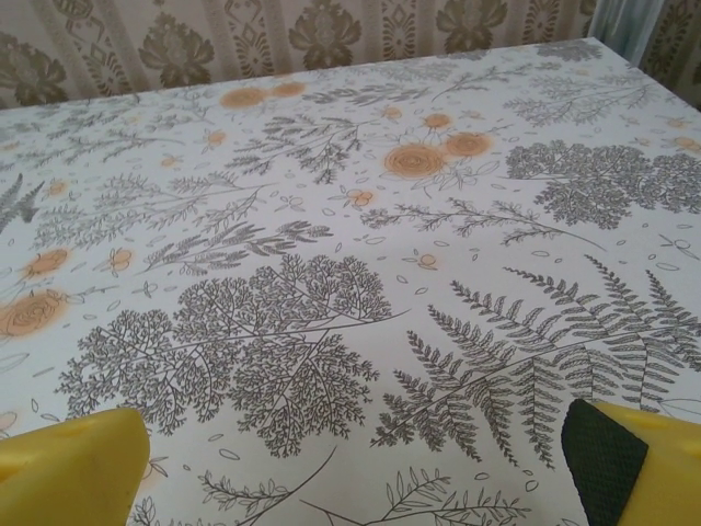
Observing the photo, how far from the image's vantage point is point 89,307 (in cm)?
22.2

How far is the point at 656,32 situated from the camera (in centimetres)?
37.6

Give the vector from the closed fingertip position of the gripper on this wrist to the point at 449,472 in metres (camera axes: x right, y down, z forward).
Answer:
(0.033, 0.040, 0.060)

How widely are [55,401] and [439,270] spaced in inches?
7.39

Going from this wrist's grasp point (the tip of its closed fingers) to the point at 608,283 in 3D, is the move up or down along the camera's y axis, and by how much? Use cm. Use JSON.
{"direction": "up", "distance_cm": 2.6}

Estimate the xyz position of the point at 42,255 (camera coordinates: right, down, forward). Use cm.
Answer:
(-18.7, -0.4, 25.3)

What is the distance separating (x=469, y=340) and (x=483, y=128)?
0.605 feet

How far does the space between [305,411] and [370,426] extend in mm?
28

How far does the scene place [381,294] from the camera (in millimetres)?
213

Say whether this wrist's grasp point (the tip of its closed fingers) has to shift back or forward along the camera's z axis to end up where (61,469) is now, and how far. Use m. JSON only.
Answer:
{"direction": "back", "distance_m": 0.027}

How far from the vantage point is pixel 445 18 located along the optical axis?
39.9 cm

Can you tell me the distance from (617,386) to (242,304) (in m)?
0.171

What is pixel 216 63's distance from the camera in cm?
40.5

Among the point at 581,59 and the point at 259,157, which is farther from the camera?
the point at 581,59

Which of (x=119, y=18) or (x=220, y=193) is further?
(x=119, y=18)

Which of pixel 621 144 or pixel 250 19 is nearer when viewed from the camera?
pixel 621 144

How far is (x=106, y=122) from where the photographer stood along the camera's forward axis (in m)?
0.366

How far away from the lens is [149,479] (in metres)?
0.160

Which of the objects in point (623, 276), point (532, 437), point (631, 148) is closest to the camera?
point (532, 437)

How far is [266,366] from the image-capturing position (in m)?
0.190

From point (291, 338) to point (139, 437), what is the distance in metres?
0.111

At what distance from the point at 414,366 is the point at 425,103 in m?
0.237

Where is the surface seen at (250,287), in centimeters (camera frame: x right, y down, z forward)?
(-5.4, 1.3, 22.3)

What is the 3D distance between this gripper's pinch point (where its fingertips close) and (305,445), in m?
0.082

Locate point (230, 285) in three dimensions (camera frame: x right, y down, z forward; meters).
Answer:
(-0.065, 0.012, 0.225)

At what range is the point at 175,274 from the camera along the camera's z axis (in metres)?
0.234

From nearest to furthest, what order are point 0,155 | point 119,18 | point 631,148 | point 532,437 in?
point 532,437 → point 631,148 → point 0,155 → point 119,18
